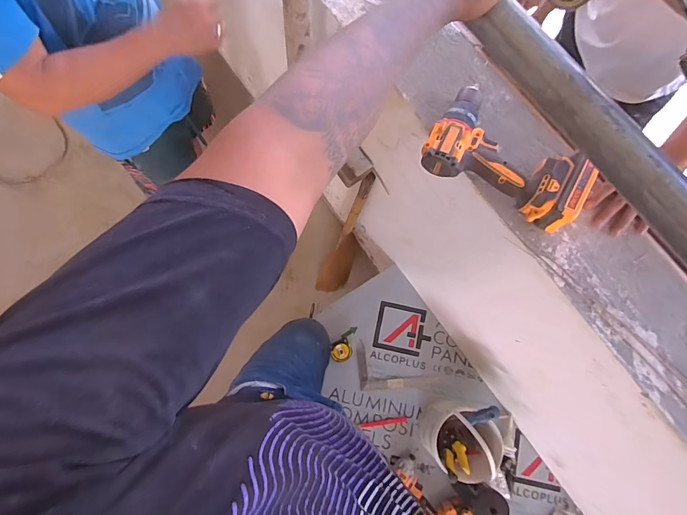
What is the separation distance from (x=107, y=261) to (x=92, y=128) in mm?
796

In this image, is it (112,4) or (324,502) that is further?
(112,4)

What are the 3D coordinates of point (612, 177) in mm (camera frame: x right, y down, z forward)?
(263, -78, 387)

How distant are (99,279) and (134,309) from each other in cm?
2.8

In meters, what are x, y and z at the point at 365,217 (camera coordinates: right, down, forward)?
(0.073, -0.137, 1.329)

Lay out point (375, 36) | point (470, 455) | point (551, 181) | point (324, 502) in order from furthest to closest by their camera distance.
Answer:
point (470, 455) > point (551, 181) > point (375, 36) > point (324, 502)

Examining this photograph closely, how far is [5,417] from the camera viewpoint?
0.501 feet

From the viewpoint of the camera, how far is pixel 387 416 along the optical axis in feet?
3.891

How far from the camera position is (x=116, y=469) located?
0.177 metres

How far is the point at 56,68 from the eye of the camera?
596mm

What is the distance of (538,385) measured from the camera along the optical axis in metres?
0.893

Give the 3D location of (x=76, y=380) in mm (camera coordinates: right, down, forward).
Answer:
(-121, 56, 172)

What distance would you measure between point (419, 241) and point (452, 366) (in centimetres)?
47.1

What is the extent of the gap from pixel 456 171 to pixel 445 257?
0.360 meters

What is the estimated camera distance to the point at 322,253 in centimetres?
155.5

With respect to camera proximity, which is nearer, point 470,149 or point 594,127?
point 594,127

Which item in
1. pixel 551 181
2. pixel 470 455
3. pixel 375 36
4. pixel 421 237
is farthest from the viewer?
pixel 470 455

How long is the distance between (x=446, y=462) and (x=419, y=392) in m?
0.217

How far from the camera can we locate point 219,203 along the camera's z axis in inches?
9.13

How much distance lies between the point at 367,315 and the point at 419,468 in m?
0.470

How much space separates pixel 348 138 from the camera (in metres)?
0.304

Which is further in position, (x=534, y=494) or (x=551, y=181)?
(x=534, y=494)

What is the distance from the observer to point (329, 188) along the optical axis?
142.0 centimetres
